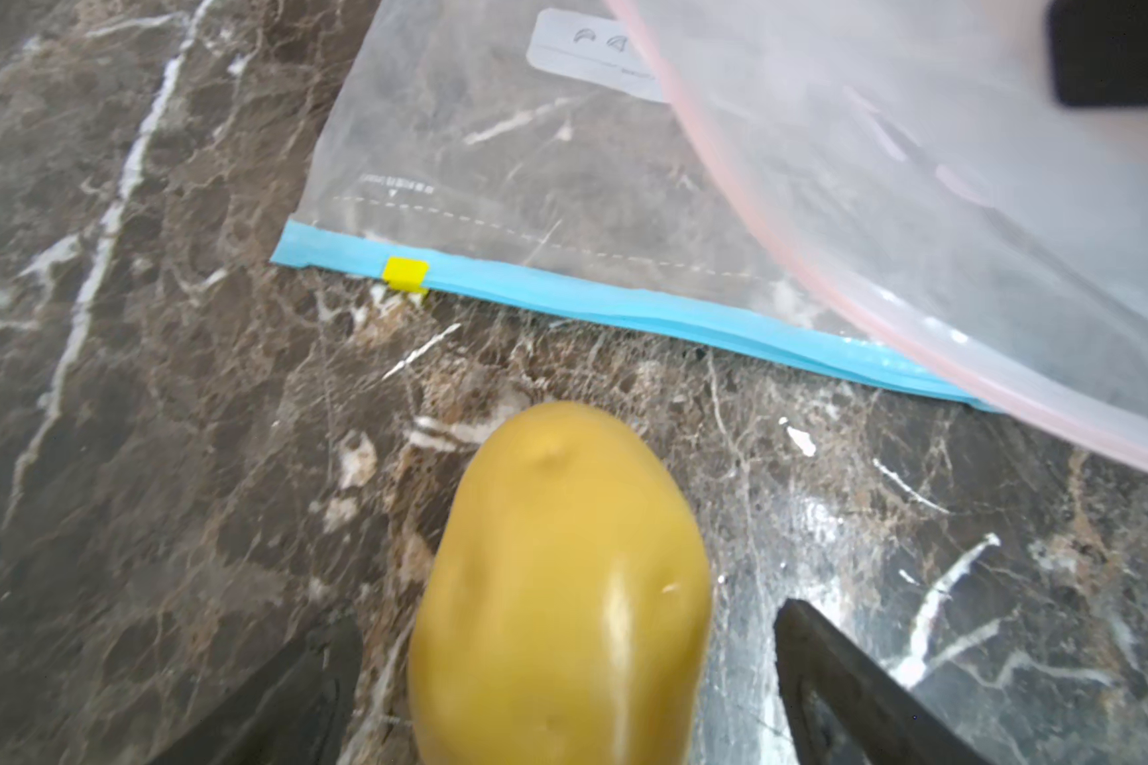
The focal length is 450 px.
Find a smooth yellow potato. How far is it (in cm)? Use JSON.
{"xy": [559, 636], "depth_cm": 8.6}
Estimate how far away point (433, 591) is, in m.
0.10
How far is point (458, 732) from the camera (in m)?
0.08
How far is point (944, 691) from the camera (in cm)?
13.2
